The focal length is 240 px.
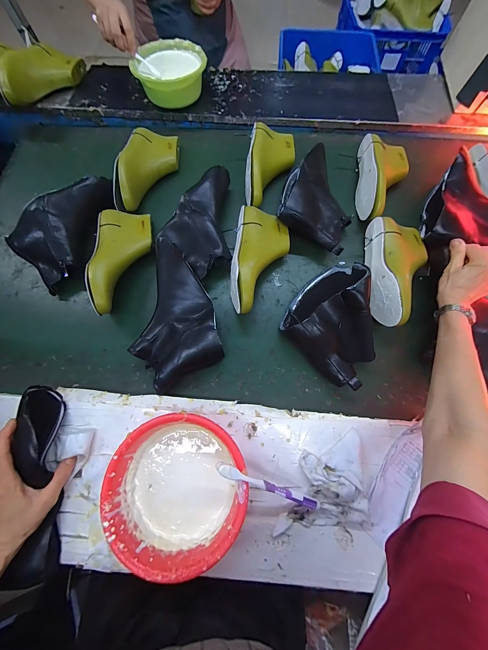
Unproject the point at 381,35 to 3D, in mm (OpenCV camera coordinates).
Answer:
(625, -1321, 1072)

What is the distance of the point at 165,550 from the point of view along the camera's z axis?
32.2cm

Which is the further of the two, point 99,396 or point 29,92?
point 29,92

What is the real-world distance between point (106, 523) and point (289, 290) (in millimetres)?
484

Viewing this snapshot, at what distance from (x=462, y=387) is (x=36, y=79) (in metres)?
1.175

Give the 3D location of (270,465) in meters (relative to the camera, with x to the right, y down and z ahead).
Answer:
(0.043, 0.234, 0.391)

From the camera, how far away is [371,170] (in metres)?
0.533

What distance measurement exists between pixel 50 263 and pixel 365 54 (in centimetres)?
153.5

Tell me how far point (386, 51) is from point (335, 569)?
1905 mm

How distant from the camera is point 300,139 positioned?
0.632m

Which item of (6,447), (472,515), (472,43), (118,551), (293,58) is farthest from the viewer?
(293,58)

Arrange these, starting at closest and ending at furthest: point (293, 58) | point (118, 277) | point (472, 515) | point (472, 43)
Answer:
point (472, 515), point (118, 277), point (472, 43), point (293, 58)

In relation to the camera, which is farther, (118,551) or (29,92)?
(29,92)

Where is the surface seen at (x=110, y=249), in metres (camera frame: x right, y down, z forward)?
(-0.272, -0.153, 0.478)

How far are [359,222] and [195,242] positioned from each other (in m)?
0.393

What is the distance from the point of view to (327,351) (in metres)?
0.436

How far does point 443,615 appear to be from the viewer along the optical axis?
0.165 meters

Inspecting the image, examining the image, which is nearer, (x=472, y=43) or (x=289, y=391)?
(x=289, y=391)

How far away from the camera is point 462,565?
0.608 feet

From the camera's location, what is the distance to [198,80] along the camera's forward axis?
0.627 metres

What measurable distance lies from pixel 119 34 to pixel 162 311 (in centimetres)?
69.5

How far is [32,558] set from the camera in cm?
33.4

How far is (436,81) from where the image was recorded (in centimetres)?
69.4
